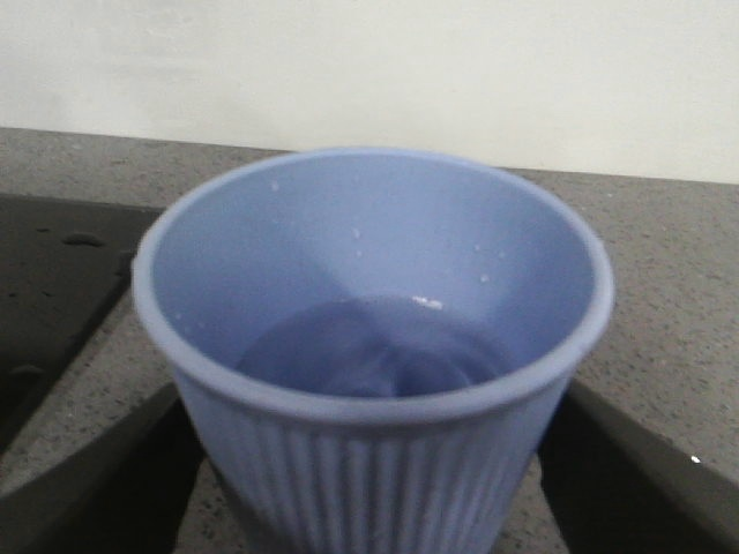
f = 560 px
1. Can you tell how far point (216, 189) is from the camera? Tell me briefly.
From the viewpoint of this photo, point (216, 189) is 10.2 cm away.
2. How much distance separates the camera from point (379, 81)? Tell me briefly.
The z-distance from the camera to point (379, 81) is 36.7 cm.
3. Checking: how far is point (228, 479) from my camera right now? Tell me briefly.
Point (228, 479) has a depth from the camera of 8.4 cm.
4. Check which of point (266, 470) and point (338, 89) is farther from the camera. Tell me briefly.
For point (266, 470) versus point (338, 89), the deeper object is point (338, 89).
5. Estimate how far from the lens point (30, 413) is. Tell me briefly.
The camera sees point (30, 413) at a depth of 20.1 cm.
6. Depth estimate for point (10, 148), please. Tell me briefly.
Measured from the camera, point (10, 148) is 37.6 cm away.
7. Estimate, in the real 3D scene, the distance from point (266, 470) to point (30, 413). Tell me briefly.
The Euclidean distance from point (266, 470) to point (30, 413) measures 17.0 cm.
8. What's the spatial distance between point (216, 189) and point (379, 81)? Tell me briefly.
The 3D distance between point (216, 189) and point (379, 81) comes to 28.8 cm.
